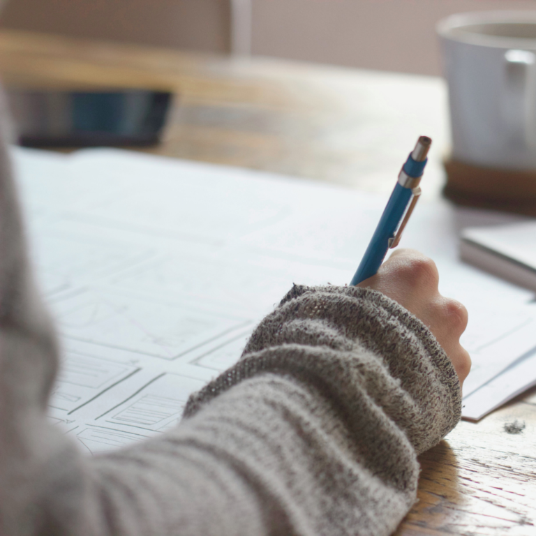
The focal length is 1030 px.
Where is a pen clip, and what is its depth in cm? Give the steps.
Pixel: (406, 218)
Endpoints: (391, 248), (419, 188)
Apparent size = √((419 - 391)² + (248 - 188)²) = 66 px
Real size ≈ 3.3 cm
Depth = focal length × real size / apparent size = 1030 × 3.3 / 66 = 51.5 cm
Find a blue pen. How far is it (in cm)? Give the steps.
Pixel: (396, 211)
Endpoints: (355, 284), (429, 139)
Apparent size = √((429 - 355)² + (284 - 139)²) = 163 px
Real size ≈ 8.1 cm
Depth = focal length × real size / apparent size = 1030 × 8.1 / 163 = 51.2 cm
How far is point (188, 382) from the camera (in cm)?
55.9
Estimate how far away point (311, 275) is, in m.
0.710
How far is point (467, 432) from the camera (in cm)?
52.0
